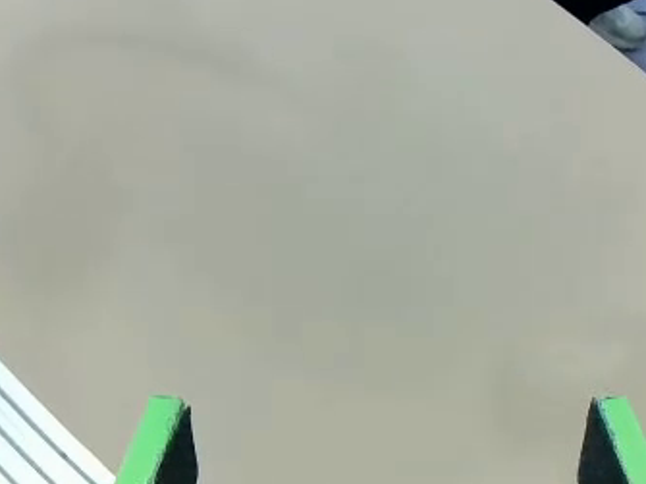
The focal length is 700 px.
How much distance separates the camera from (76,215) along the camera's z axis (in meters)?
0.568

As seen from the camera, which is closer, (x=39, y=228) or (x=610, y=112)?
(x=39, y=228)

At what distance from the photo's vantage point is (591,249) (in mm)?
582

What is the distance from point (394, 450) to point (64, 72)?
1.442ft

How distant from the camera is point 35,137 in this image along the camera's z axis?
0.585m

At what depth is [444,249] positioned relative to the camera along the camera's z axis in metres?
0.576

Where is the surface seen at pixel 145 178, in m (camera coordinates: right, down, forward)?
(-0.151, -0.053, 0.580)

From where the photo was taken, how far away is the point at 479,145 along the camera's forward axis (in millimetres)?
604

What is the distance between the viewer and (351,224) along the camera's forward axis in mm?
578

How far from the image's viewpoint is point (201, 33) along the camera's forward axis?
621 millimetres

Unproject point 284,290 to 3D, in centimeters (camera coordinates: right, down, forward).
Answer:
(-3.1, 3.9, 56.0)

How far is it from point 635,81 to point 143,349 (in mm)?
522

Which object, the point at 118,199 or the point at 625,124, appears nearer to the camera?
the point at 118,199

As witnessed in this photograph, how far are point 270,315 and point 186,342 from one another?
0.071 metres

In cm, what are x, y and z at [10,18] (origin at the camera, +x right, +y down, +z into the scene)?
(-31.0, -21.7, 61.9)

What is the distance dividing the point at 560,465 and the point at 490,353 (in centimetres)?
11.1

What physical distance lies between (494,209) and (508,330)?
0.346 feet

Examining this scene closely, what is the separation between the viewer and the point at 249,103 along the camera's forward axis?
0.604m

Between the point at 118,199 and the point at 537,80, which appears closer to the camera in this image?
the point at 118,199

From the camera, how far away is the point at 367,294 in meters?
0.562

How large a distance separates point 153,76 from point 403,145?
23.3 centimetres
